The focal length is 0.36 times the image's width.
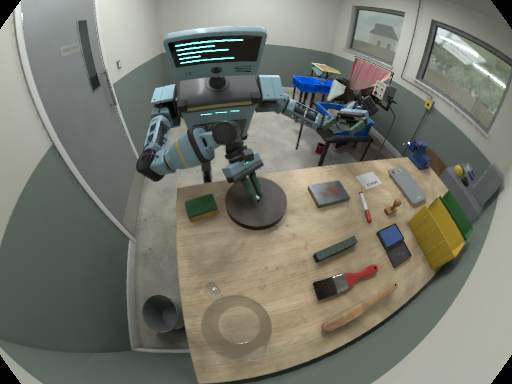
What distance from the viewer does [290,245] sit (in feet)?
1.64

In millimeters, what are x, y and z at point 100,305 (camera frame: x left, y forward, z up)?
(902, 636, -658)

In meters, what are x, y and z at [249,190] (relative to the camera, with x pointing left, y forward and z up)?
(0.019, 0.532, 0.004)

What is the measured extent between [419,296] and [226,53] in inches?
40.45

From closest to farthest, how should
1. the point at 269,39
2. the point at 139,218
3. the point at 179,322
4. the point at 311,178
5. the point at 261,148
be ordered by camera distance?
the point at 311,178 → the point at 179,322 → the point at 139,218 → the point at 261,148 → the point at 269,39

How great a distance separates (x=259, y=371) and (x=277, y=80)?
104.5cm

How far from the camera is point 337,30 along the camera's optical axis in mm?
2647

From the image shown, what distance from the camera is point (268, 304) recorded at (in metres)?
0.39

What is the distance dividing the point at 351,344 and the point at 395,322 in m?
0.14

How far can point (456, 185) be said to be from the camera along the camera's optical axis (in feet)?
2.46

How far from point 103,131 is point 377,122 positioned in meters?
3.83

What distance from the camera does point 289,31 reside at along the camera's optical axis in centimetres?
266.9

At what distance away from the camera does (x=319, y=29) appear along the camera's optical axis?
266.3cm

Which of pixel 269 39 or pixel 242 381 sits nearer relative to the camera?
pixel 242 381

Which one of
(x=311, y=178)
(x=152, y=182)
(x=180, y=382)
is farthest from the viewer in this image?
(x=152, y=182)

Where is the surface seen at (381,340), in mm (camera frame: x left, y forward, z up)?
(-289, 249, -342)

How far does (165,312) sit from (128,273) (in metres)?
0.41

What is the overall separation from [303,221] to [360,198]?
269mm

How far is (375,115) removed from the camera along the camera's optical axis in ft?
8.66

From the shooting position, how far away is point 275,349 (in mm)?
316

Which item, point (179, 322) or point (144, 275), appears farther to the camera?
point (144, 275)

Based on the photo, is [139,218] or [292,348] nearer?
[292,348]

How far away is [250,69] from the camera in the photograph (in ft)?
1.86
